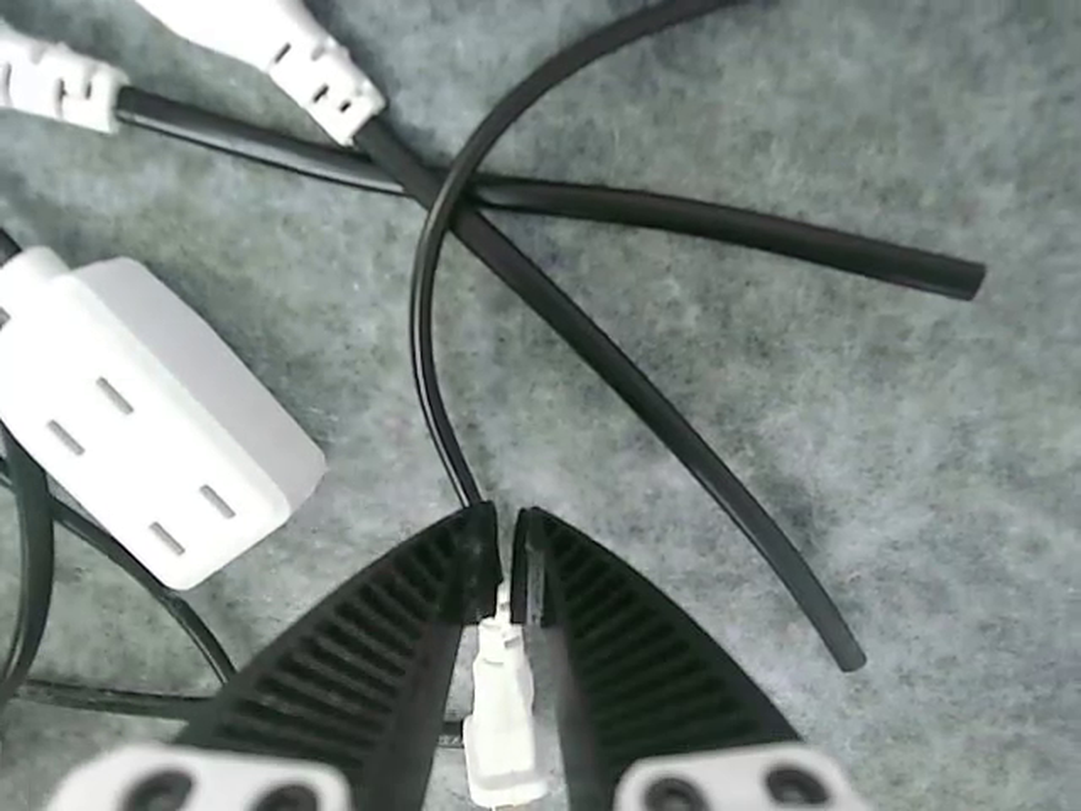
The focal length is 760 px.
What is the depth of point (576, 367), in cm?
13.3
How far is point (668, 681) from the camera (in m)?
0.089
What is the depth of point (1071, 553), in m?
0.139
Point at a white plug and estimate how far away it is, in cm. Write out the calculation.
Location: (125, 396)
Opposite edges: (56, 480), (208, 328)
Size in the image = √((208 - 56)² + (480 - 328)²) = 215 px
Actual size ≈ 3.4 cm
Depth = focal length × actual size / size in the image = 760 × 3.4 / 215 = 12.0 cm
